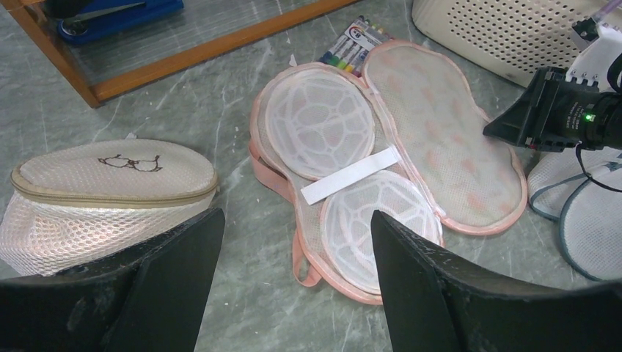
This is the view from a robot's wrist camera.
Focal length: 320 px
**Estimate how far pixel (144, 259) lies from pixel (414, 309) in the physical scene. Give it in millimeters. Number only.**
75

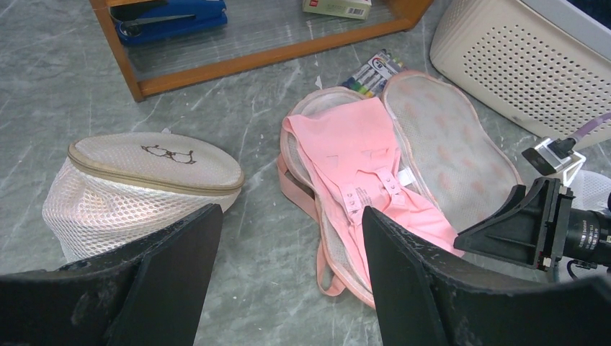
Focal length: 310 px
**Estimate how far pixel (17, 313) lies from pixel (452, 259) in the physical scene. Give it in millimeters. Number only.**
93

